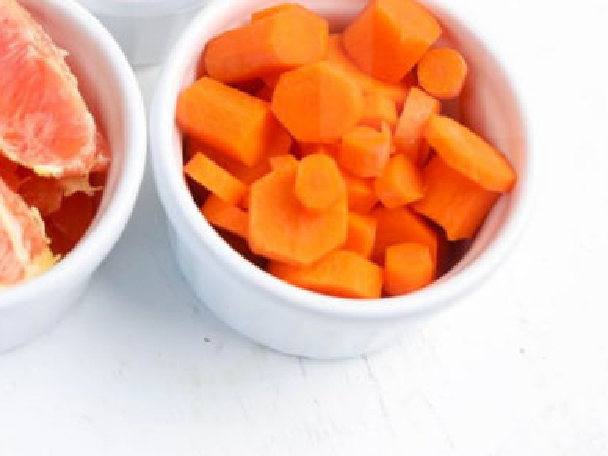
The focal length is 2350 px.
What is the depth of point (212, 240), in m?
0.54
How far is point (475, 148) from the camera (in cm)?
55.0
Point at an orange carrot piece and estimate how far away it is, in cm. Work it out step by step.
Location: (267, 46)
Edges: (206, 66), (328, 25)
Size in the image = sqrt((328 - 206)**2 + (66 - 25)**2) = 129 px
Physical size ~ 3.1 cm
Depth = focal length * physical size / size in the image = 2350 * 3.1 / 129 = 56.5 cm
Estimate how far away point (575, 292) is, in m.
0.58
